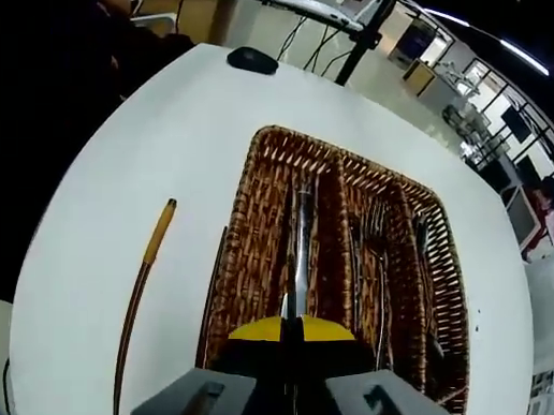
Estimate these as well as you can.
Relative to the camera, pixel (215,313) sits at a depth of 11.2 centimetres.
Pixel (261,117) has a depth from the camera of 29.7 centimetres.
The long silver utensil at (300,234) sits 21.0 centimetres from the camera.
Relative to the camera, the thin wooden stick at (136,291) sits at a depth of 14.2 centimetres.
The straight-line distance between the thin wooden stick at (136,291) and the black mouse at (252,60) is 40.4 centimetres.
From where the picture was taken, pixel (330,74) is about 265.4 centimetres away.
